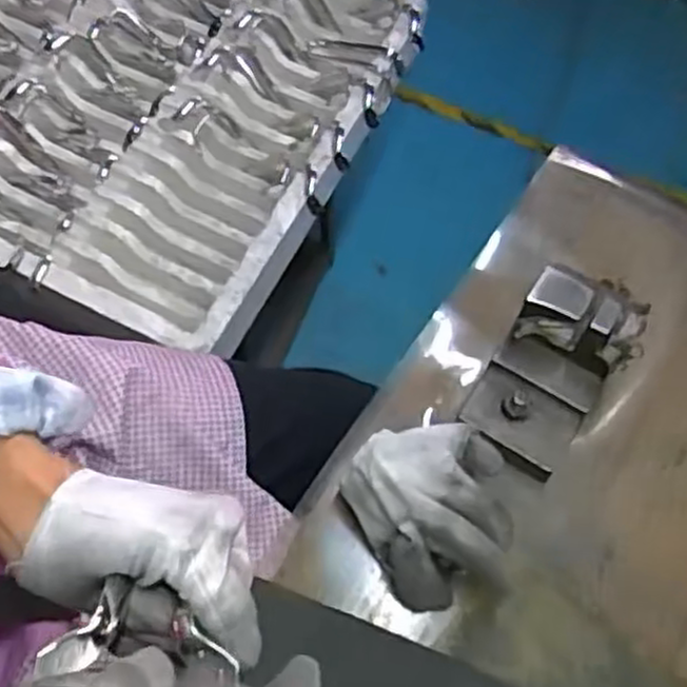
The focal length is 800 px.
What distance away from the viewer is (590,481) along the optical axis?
0.488 m

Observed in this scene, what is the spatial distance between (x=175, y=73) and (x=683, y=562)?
746 mm

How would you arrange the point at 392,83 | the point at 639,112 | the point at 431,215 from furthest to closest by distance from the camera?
1. the point at 639,112
2. the point at 431,215
3. the point at 392,83

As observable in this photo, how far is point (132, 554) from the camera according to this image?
30.3 centimetres

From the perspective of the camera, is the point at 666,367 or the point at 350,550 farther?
the point at 666,367

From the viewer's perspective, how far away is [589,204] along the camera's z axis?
0.576 m

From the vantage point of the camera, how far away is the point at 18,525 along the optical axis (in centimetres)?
32.2

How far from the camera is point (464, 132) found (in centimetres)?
159.9

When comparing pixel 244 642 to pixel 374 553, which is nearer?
pixel 244 642

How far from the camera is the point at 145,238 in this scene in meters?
0.837

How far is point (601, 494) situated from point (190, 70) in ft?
2.234

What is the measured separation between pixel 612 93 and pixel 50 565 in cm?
209.2

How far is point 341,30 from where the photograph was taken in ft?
3.322

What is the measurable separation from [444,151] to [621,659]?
1243 mm

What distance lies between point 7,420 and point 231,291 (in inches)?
18.76

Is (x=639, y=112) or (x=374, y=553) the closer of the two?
(x=374, y=553)

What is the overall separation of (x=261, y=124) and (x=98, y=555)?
69.8 cm

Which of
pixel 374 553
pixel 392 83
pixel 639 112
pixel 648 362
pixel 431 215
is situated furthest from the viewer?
pixel 639 112

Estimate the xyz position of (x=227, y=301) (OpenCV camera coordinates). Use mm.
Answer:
(-116, -41, 785)

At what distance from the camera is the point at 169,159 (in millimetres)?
863

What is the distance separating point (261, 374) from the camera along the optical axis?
2.229 ft

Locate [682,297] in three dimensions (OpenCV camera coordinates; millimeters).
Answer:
(222, -31, 537)

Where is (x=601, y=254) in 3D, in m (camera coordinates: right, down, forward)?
(0.175, -0.061, 0.553)
